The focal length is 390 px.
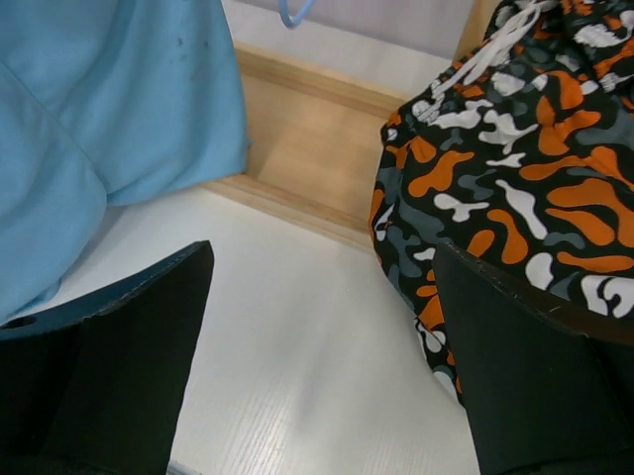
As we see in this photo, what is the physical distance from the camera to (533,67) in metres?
0.27

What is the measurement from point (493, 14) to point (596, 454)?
313 millimetres

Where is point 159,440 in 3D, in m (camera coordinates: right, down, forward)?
(-0.049, 0.061, 0.109)

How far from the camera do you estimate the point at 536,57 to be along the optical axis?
279 mm

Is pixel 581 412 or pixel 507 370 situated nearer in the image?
pixel 581 412

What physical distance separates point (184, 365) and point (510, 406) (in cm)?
9.8

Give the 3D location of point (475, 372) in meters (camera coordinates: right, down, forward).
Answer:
(0.042, 0.039, 0.107)

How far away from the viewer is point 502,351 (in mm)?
90

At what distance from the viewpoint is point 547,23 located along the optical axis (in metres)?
0.28

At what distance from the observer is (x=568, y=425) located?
0.07 meters

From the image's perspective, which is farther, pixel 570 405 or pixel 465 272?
pixel 465 272

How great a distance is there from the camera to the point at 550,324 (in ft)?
0.24

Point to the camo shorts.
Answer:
[515, 147]

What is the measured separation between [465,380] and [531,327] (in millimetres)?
45

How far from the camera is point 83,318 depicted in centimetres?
7.7

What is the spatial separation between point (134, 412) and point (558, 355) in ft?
0.32

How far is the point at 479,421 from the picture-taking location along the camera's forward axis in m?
0.11

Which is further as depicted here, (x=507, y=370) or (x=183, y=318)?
(x=183, y=318)
